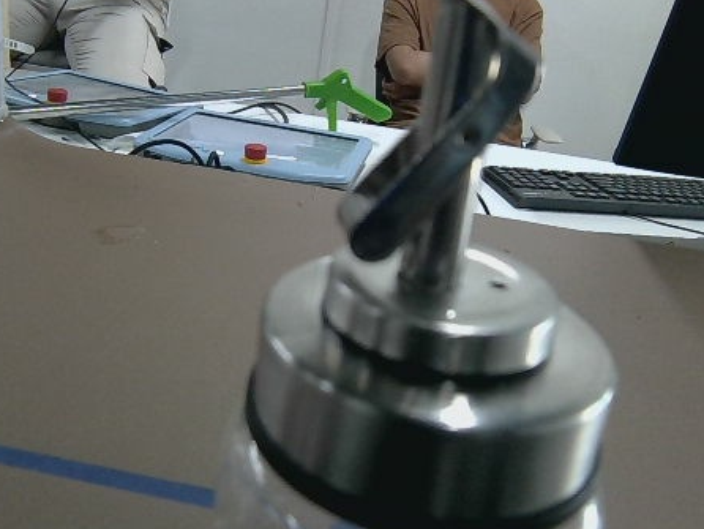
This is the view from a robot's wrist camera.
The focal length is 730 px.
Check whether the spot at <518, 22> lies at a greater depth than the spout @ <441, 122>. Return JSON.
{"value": true}
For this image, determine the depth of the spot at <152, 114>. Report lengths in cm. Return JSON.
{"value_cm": 105.0}
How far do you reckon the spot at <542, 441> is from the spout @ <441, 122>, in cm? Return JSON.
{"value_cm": 4.1}
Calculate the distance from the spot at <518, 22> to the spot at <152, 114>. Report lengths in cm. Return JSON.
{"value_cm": 129.4}
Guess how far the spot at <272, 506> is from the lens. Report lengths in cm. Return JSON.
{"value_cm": 9.9}
